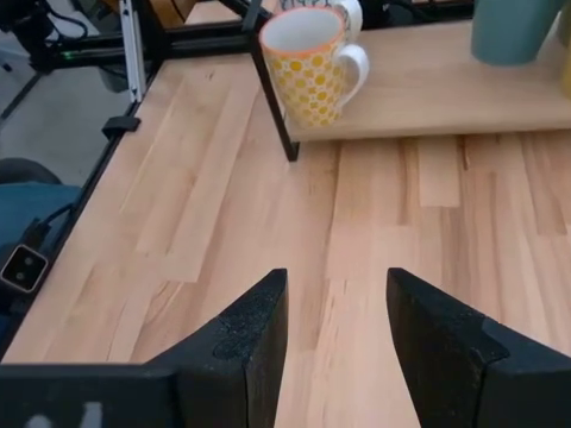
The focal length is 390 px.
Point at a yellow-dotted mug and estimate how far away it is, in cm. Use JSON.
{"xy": [309, 52], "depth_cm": 35.6}
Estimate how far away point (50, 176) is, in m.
0.807
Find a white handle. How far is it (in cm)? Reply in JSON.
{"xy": [351, 54], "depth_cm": 36.5}
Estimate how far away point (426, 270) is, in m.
0.379
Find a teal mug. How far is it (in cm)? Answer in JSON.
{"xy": [513, 23], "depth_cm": 41.1}
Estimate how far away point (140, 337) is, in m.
0.394
